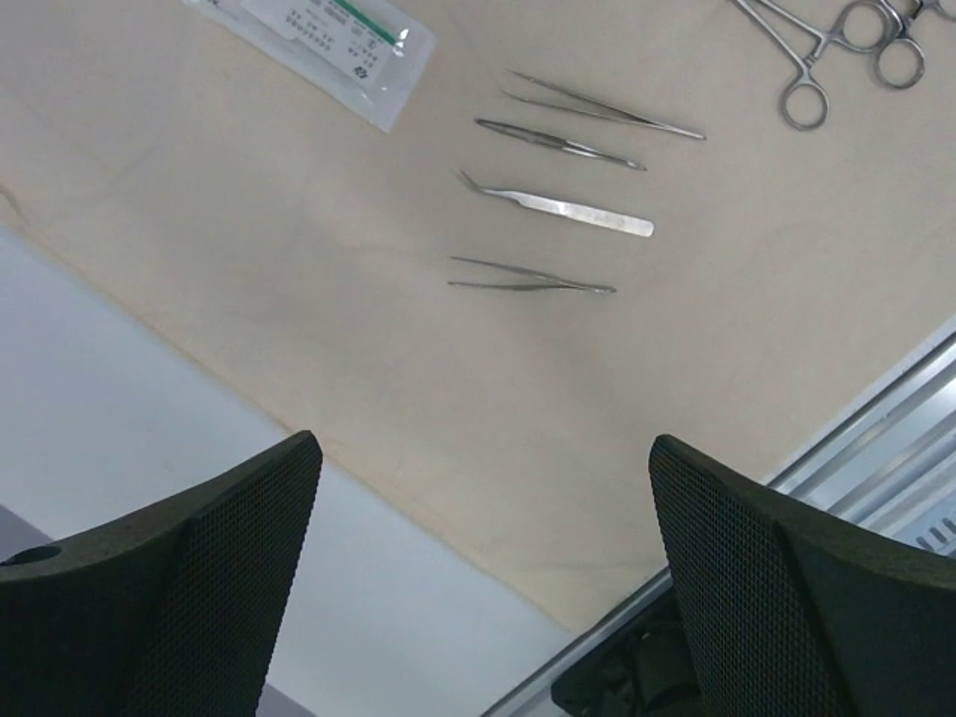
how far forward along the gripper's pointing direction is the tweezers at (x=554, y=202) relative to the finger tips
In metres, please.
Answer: 0.214 m
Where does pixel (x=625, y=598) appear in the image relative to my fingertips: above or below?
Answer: below
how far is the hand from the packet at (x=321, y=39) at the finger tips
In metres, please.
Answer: 0.277 m
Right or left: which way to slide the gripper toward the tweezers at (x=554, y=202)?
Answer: right
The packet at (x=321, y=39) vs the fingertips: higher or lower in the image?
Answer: higher
